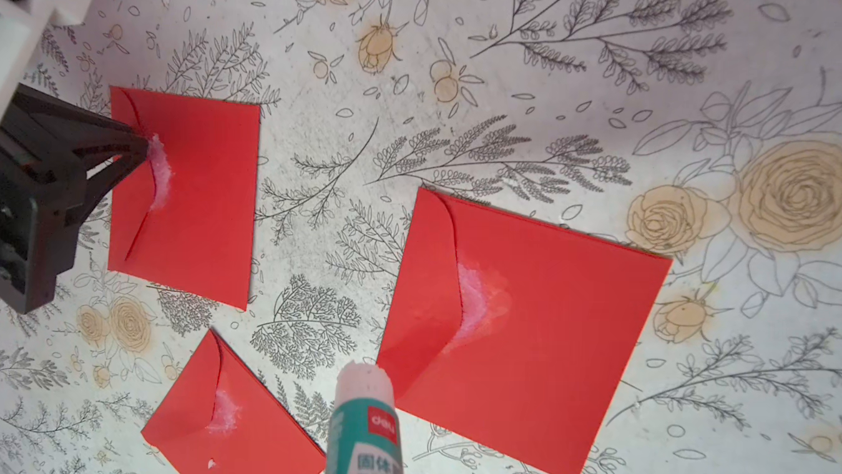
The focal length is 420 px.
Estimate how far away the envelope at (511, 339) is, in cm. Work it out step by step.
Actual span ≈ 10.8 cm
Edges: (481, 443), (546, 224)
Span in pixels = √((546 − 481)² + (443 − 224)²) = 228 px
Depth = focal length × actual span / span in pixels = 420 × 10.8 / 228 = 19.9 cm
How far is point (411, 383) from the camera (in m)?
0.23
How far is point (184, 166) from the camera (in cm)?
24.8
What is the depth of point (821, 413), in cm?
16.3
